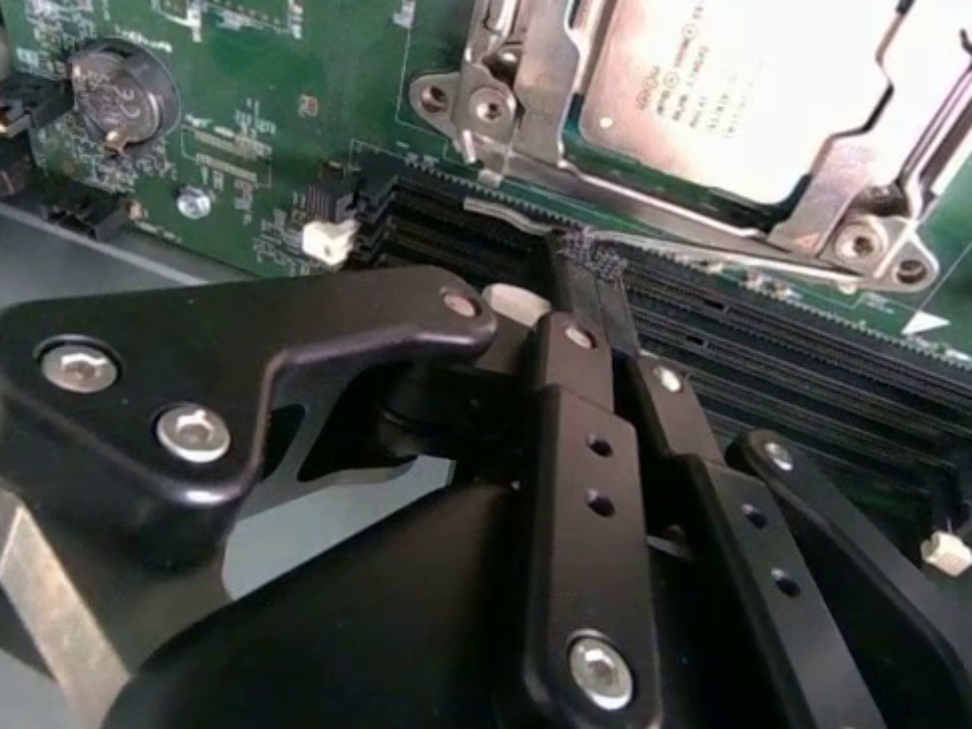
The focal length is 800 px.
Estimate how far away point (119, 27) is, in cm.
16.1
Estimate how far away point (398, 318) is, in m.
0.105
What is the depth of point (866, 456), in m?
0.174
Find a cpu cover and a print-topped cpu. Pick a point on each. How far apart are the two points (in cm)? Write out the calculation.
Cpu cover: pixel (539, 35), depth: about 13.0 cm
Print-topped cpu: pixel (740, 39), depth: about 12.1 cm
Difference across the image: about 3.1 cm
Depth difference = 13.0 - 12.1 = 0.9 cm
Total distance = sqrt(difference across the image^2 + depth difference^2) = sqrt(3.1^2 + 0.9^2) = 3.2 cm
